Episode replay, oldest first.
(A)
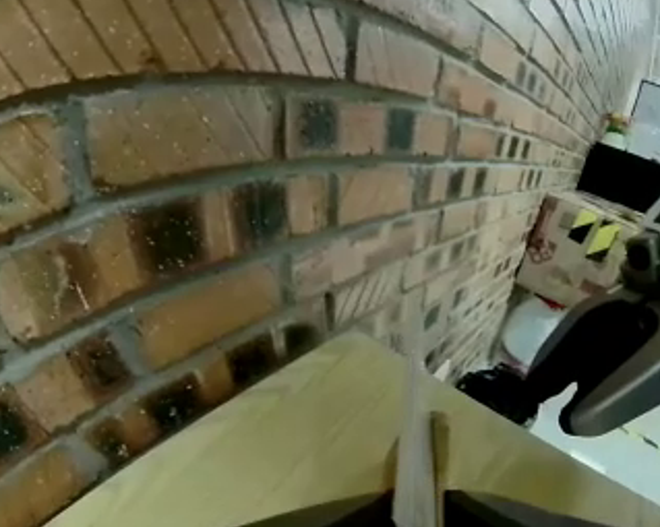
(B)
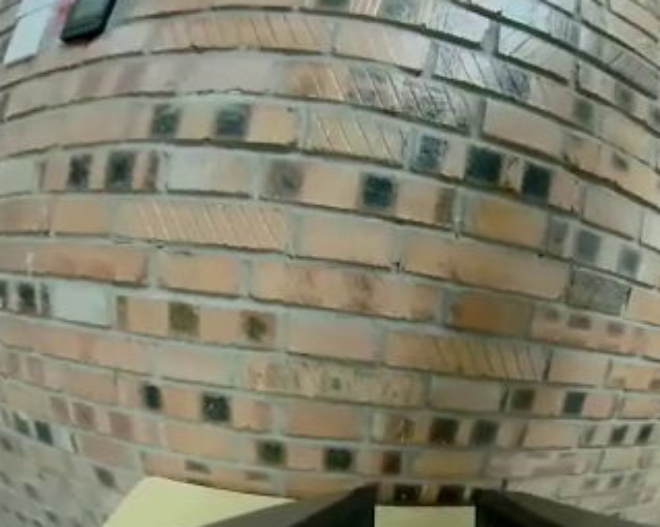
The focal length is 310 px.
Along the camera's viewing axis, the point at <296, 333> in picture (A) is 0.307 m out.
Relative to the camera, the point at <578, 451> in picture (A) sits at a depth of 0.794 m.
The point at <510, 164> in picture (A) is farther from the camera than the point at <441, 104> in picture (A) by 0.195 m.
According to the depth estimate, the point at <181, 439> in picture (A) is 0.219 m from the camera.
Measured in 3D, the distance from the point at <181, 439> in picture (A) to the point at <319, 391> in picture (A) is 0.120 m.
